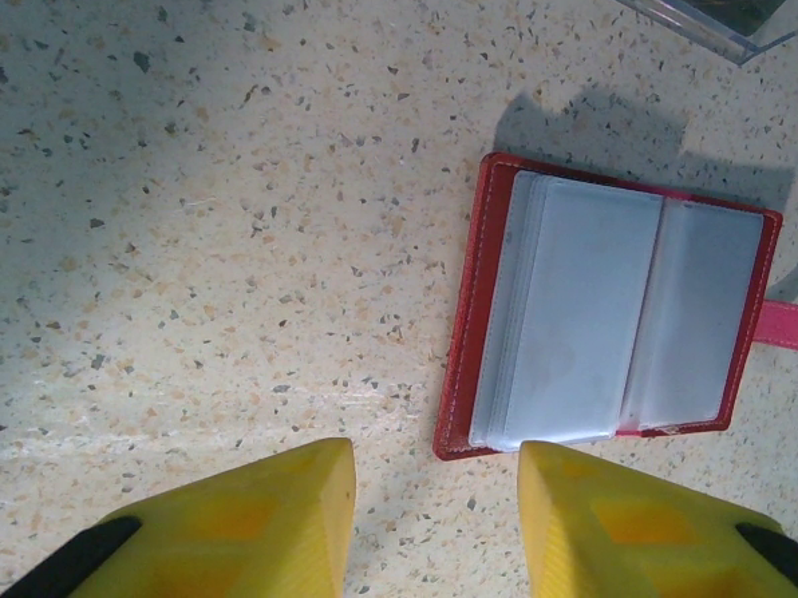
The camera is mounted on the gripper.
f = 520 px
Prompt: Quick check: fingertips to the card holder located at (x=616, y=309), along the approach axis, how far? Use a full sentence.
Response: Projected onto the approach axis, the distance from the fingertips to the card holder located at (x=616, y=309) comes to 9.6 cm.

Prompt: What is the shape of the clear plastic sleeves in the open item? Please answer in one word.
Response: Rectangular

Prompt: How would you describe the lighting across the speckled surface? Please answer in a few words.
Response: Uneven, with shadowed areas

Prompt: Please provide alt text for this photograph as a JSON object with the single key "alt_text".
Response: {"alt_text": "An open red card holder with clear plastic sleeves lies on a speckled surface, with two yellow gripper fingers in the foreground."}

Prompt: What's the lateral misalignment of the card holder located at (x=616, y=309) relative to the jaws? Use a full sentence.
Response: Measured left/right from the fingertips, the card holder located at (x=616, y=309) sits 6.5 cm right.

